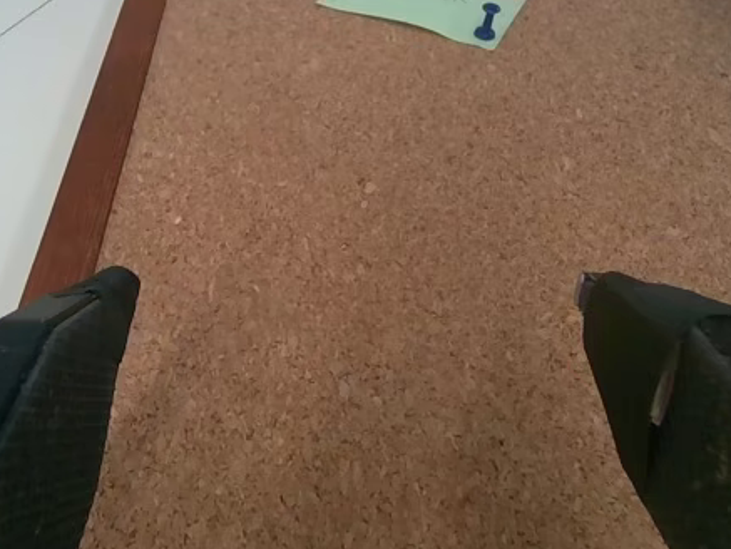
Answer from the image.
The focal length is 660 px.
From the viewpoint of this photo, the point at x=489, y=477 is 0.14 metres away.
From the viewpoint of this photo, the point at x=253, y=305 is 0.17 metres away.
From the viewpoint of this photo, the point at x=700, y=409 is 0.08 metres away.
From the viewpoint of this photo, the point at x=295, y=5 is 0.26 metres away.
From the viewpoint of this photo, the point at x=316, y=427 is 0.15 metres away.
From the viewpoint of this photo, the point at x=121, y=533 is 0.13 metres away.
